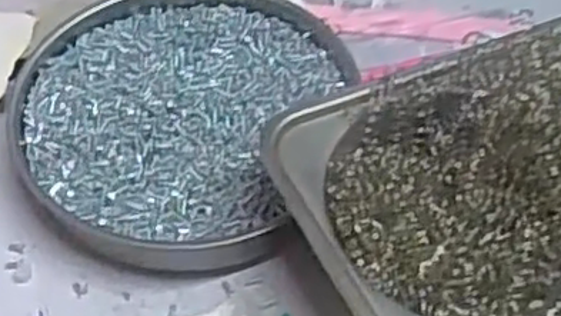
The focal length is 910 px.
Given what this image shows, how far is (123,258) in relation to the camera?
1.083ft

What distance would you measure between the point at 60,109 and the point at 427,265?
16.1 cm

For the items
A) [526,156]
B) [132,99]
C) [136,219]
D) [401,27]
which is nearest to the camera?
[526,156]

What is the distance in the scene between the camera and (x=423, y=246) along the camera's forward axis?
0.973ft

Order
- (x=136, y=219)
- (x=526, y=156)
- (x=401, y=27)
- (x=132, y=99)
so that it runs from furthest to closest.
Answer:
(x=401, y=27), (x=132, y=99), (x=136, y=219), (x=526, y=156)

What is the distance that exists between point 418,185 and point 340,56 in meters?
0.09

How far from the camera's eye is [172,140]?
0.37 meters

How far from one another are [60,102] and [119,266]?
77 millimetres

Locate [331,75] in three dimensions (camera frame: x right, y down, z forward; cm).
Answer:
(2.1, -3.4, 37.4)

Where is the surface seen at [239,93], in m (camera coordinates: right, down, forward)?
(-0.017, -0.027, 0.378)

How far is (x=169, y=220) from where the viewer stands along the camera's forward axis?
34.0 centimetres

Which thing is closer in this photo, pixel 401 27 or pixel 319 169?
pixel 319 169

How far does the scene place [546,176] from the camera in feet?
1.00

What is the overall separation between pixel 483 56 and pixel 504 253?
0.248 ft

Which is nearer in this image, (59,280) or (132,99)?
(59,280)

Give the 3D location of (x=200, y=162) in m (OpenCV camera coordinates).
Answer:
(-0.032, 0.002, 0.359)

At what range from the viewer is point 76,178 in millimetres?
349

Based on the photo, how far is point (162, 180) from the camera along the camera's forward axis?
35.3 centimetres

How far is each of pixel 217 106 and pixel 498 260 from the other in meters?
0.14

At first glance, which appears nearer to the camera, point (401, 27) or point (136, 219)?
point (136, 219)

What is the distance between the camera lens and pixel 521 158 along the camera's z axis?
1.013ft

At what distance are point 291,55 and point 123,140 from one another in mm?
80

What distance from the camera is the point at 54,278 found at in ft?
1.09
